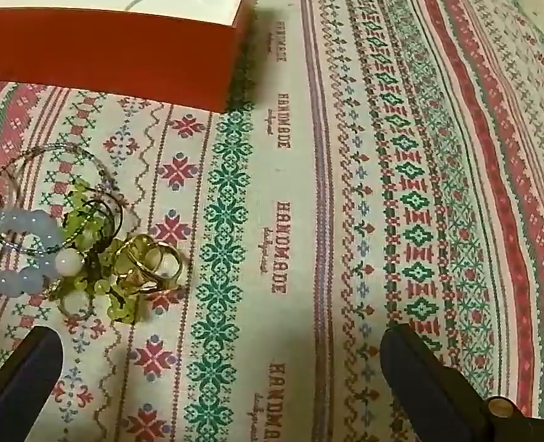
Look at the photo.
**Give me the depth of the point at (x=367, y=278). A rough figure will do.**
7 inches.

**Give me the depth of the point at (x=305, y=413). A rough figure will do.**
5 inches.

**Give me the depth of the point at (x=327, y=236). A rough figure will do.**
7 inches.

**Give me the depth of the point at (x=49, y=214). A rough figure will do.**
6 inches.

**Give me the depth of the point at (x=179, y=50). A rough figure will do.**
6 inches.

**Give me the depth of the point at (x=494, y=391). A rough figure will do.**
6 inches.

